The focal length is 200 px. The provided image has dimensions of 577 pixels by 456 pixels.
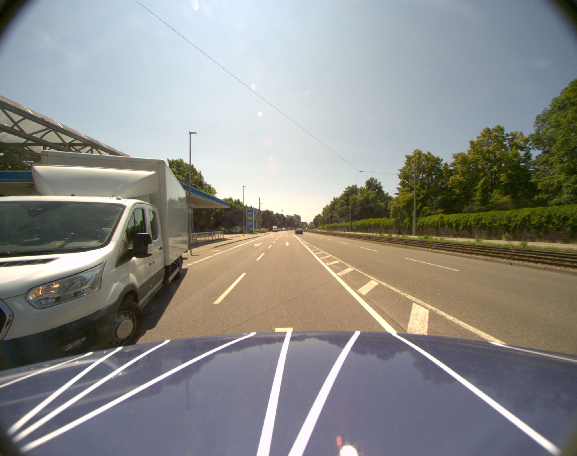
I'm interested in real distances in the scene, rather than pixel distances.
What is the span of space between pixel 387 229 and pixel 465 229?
59.4ft

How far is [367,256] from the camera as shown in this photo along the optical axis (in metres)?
11.2

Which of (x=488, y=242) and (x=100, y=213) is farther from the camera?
(x=488, y=242)

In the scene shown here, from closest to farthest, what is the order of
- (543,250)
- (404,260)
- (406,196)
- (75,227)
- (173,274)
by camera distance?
(75,227)
(173,274)
(404,260)
(543,250)
(406,196)

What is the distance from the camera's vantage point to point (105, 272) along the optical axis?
242 centimetres

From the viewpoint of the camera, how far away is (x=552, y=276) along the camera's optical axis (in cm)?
670

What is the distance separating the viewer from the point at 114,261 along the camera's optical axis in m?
2.58

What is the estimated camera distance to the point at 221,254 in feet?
46.3

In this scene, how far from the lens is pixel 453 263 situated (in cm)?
918

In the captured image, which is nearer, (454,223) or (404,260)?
(404,260)

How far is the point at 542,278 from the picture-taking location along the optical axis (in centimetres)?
644

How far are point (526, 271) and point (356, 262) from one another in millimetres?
5817

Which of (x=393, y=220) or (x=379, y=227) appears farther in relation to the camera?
(x=379, y=227)

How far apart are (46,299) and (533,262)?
1432cm

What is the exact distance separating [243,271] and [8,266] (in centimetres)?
625

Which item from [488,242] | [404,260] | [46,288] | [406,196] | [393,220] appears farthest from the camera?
[393,220]

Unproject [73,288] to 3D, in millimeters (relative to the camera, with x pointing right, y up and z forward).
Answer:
(-2127, -569, 1991)

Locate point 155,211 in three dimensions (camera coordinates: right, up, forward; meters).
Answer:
(-3.10, 0.43, 4.71)

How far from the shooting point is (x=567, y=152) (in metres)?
17.4

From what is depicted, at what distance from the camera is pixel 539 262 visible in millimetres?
9564

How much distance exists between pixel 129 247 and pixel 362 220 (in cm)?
5575

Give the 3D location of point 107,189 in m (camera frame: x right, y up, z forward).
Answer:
(-3.46, 0.77, 3.84)

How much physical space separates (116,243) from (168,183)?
3349mm
